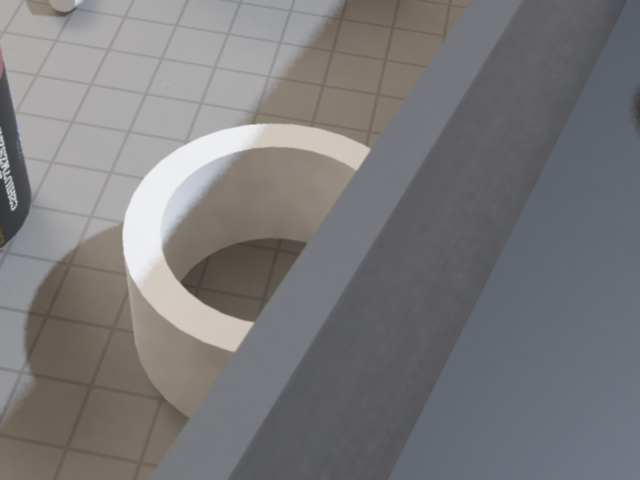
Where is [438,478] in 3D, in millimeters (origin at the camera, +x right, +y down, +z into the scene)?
(37, 75, 333)

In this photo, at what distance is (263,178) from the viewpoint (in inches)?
14.68

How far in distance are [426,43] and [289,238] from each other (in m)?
0.14

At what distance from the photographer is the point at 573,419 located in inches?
13.78

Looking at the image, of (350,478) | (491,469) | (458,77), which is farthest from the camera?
(491,469)

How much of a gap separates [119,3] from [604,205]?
23.7 cm

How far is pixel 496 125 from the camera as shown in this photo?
0.837 feet

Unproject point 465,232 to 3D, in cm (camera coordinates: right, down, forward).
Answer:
(3.8, -0.2, 27.8)

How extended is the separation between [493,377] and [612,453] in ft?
0.15

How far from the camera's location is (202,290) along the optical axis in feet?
1.25

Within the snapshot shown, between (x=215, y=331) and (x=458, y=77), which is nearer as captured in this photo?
(x=458, y=77)

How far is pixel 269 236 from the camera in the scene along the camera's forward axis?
397mm

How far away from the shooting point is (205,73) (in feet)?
1.50

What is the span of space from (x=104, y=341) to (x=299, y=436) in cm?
19.8

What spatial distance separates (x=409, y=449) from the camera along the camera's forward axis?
0.34 m

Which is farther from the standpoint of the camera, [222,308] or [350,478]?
[222,308]

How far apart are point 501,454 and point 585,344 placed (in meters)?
0.06

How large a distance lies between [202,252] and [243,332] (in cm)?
8.2

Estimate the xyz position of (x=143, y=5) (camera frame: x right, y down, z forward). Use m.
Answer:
(-0.082, -0.108, 0.486)

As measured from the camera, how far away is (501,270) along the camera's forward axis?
0.39 metres

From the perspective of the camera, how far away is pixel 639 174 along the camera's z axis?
16.87 inches

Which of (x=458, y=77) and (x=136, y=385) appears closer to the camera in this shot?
(x=458, y=77)

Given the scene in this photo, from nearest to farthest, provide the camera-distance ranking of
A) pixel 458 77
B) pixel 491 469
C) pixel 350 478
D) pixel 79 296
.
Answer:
1. pixel 458 77
2. pixel 350 478
3. pixel 491 469
4. pixel 79 296
